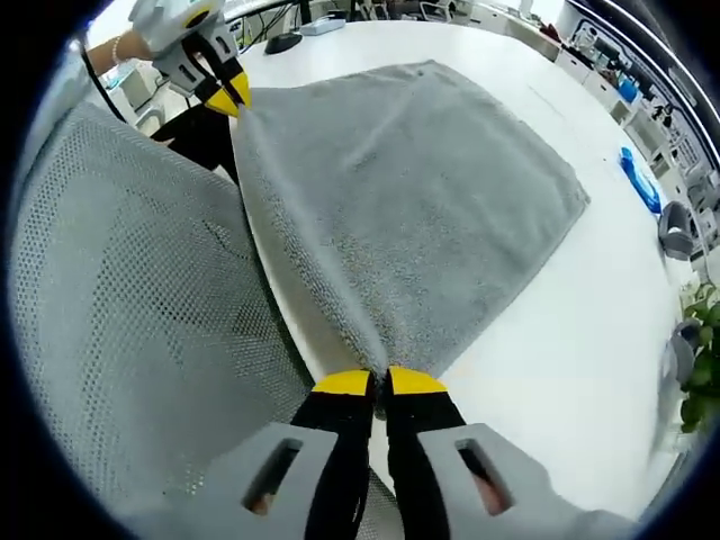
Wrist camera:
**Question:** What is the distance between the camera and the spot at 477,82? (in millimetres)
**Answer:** 293

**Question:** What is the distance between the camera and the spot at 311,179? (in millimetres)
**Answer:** 187

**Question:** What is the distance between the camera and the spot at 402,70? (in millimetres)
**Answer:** 272

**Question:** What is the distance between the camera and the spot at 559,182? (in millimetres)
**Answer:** 219

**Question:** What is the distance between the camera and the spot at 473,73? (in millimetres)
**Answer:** 307

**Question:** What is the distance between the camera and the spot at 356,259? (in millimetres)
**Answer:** 161

